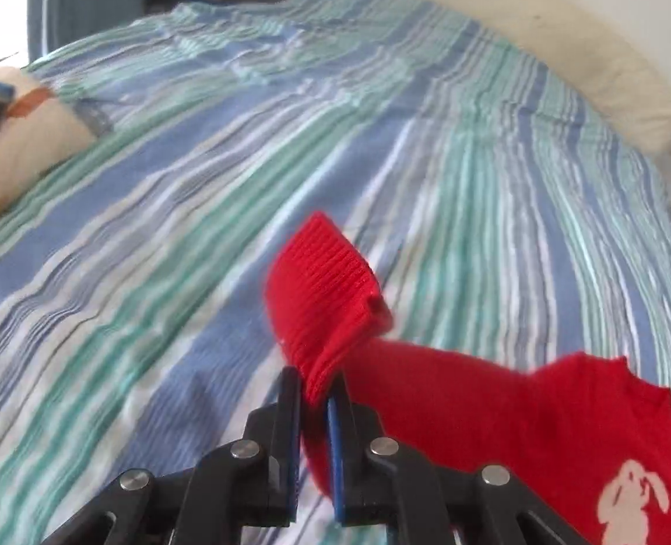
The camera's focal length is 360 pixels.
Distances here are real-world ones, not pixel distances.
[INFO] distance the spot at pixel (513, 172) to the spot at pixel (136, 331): 632 millimetres.
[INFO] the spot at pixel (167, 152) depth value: 349 millimetres.
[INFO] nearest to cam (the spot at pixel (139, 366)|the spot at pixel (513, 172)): The spot at pixel (139, 366).
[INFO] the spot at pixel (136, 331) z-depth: 221 millimetres.
